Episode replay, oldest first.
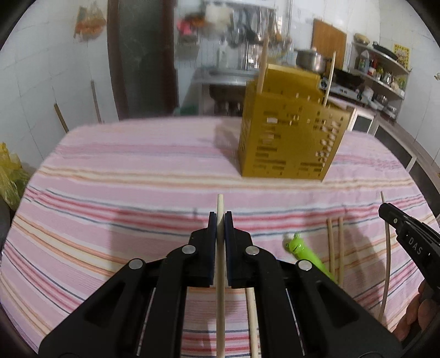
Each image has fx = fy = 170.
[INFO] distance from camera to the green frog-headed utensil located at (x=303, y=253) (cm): 15.6
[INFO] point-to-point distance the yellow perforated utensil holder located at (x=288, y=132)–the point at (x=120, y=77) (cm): 166.5
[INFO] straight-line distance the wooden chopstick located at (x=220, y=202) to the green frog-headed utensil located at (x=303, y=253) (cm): 11.4
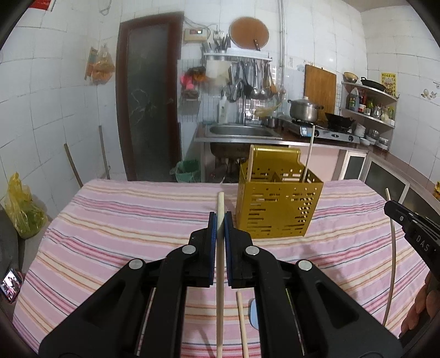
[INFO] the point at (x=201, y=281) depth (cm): 6.1
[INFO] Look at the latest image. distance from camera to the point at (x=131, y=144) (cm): 156.6
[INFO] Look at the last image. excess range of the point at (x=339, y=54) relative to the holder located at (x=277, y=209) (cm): 90.8
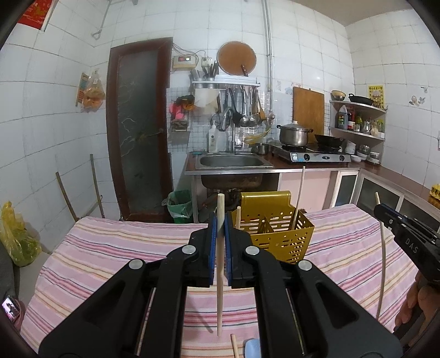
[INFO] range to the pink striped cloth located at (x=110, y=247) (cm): 34.2
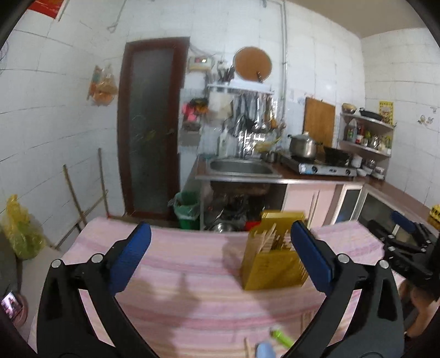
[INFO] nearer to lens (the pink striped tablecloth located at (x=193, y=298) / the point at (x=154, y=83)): pink striped tablecloth located at (x=193, y=298)
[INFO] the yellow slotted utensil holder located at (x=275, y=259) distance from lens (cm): 27.6
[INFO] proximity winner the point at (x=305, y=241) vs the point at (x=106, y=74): point at (x=305, y=241)
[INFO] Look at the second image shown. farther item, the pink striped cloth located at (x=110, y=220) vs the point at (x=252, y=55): point at (x=252, y=55)
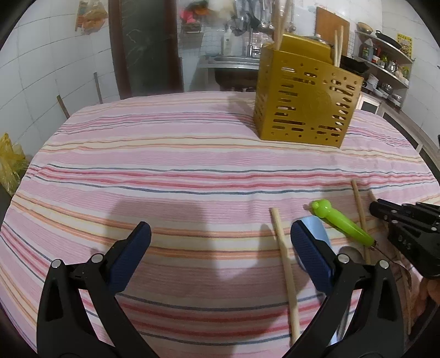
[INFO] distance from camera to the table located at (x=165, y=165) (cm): 19.2
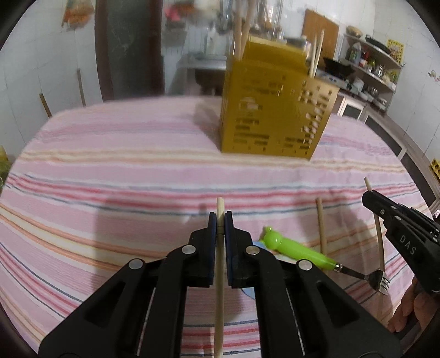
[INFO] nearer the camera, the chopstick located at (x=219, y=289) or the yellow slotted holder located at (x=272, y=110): chopstick
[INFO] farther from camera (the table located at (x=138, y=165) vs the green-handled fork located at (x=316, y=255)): table
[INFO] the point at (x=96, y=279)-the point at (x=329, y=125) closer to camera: point at (x=96, y=279)
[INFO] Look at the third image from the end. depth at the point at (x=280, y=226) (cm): 34.3
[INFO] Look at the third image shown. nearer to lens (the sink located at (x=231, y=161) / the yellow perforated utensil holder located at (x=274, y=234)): yellow perforated utensil holder
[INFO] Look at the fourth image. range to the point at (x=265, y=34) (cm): 121.6
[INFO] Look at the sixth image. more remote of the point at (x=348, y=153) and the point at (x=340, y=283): point at (x=348, y=153)
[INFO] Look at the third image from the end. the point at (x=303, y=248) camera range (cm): 8.6
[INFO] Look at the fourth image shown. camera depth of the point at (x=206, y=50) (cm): 124.4
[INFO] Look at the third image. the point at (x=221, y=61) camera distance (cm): 129.5
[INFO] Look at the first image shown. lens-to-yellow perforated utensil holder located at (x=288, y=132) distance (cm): 20.6
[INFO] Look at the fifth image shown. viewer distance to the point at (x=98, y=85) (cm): 118.0
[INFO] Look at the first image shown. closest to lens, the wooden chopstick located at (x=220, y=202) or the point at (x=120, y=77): wooden chopstick located at (x=220, y=202)
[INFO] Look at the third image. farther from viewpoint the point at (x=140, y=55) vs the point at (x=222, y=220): point at (x=140, y=55)
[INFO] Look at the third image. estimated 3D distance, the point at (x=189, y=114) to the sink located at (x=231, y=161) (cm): 59.0
